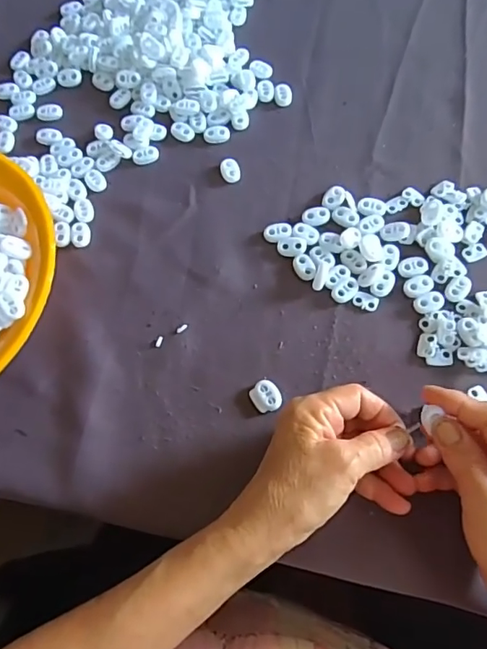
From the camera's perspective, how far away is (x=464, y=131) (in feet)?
1.456

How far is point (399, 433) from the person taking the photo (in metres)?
0.311

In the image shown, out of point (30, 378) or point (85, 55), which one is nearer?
point (30, 378)

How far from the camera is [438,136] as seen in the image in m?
0.443

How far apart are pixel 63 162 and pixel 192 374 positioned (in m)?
0.227

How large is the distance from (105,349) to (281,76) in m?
0.303

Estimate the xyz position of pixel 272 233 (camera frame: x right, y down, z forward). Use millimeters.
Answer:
(23, -73, 407)

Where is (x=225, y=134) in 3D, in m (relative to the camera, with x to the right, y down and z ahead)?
(-0.016, -0.169, 0.450)

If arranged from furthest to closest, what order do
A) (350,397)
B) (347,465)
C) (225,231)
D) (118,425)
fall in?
(225,231)
(118,425)
(350,397)
(347,465)

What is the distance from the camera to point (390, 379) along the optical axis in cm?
36.2

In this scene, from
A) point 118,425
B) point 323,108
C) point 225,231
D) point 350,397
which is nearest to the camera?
point 350,397

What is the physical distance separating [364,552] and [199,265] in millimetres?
237

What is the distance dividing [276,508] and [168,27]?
44.6cm

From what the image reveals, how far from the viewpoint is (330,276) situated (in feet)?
1.269

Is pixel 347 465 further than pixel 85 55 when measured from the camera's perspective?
No

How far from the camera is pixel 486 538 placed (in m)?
0.267

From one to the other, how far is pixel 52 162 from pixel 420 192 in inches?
12.46

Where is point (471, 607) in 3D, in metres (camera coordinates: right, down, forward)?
(0.138, 0.171, 0.308)

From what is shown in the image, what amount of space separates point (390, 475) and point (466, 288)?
0.517ft

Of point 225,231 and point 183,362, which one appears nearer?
point 183,362

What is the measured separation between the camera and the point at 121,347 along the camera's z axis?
378 millimetres

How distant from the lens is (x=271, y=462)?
289mm

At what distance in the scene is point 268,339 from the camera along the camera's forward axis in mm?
378
